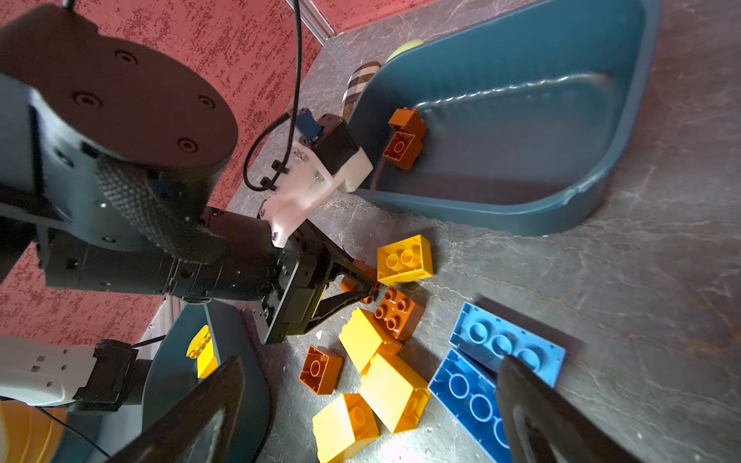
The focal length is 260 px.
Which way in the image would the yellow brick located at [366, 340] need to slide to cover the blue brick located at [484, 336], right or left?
Right.

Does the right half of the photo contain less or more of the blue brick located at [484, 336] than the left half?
More.

